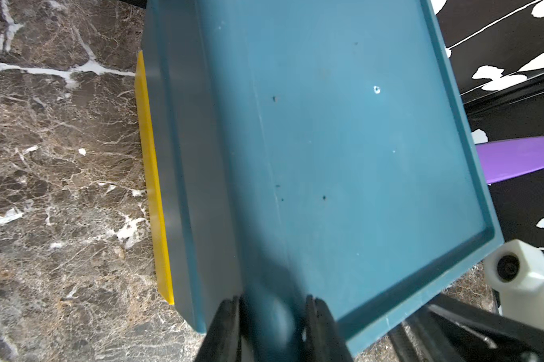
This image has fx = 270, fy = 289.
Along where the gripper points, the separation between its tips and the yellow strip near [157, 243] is 4.5 inches.
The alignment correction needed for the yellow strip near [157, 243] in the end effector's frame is 4.1 inches to the left and 3.0 inches down.
